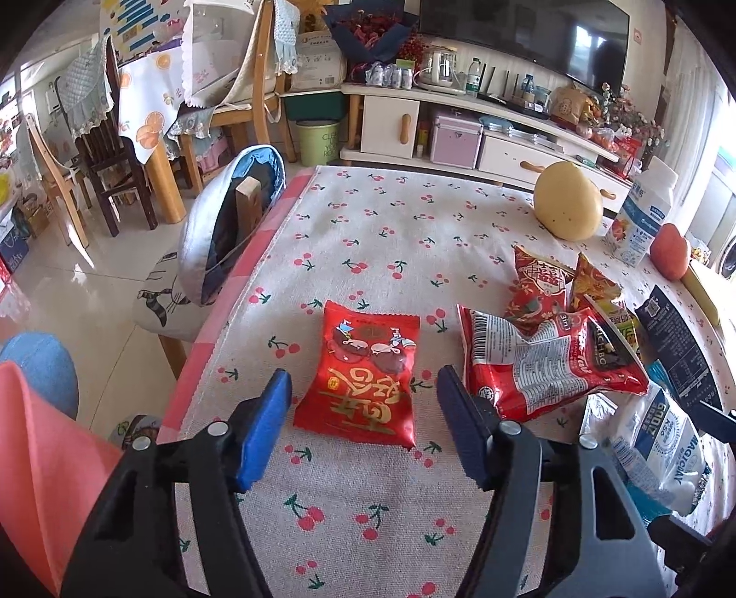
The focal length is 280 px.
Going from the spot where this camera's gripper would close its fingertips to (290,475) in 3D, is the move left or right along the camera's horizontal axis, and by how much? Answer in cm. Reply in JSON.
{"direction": "left", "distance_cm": 3.2}

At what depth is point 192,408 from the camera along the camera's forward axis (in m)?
0.12

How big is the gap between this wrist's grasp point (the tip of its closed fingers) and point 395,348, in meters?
0.02

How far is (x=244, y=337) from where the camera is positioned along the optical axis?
15.1 centimetres

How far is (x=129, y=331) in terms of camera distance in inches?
26.57

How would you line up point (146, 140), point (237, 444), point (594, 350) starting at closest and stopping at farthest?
1. point (237, 444)
2. point (594, 350)
3. point (146, 140)

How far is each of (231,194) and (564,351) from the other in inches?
13.33

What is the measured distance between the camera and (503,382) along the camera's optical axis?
12.3 cm

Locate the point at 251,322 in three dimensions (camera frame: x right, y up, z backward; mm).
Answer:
(-66, -13, -158)

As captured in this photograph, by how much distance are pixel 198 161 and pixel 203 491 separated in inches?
59.11

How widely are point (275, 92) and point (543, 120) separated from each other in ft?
4.30

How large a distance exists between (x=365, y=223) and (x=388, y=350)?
13.2 cm

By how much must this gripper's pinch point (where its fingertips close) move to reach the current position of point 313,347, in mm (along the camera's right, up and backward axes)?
(-27, 9, -19)

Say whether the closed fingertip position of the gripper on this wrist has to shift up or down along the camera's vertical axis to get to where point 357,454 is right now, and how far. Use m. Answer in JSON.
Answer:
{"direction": "down", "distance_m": 0.034}

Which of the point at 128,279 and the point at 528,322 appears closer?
the point at 528,322

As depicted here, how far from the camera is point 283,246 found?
206mm

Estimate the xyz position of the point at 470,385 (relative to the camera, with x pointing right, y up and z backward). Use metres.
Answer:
(0.053, -0.042, -0.129)

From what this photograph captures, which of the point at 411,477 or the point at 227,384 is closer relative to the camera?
the point at 411,477

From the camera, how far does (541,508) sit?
89mm

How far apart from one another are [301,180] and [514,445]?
303 mm

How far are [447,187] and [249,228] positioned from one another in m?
0.25

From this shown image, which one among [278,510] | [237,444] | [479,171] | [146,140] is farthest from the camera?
[479,171]

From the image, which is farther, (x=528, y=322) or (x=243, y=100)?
(x=243, y=100)

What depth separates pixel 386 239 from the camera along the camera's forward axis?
21.4cm

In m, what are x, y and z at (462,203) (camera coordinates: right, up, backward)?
(0.099, 0.098, -0.262)

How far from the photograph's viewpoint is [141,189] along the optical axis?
34.45 inches

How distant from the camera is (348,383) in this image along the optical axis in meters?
0.11
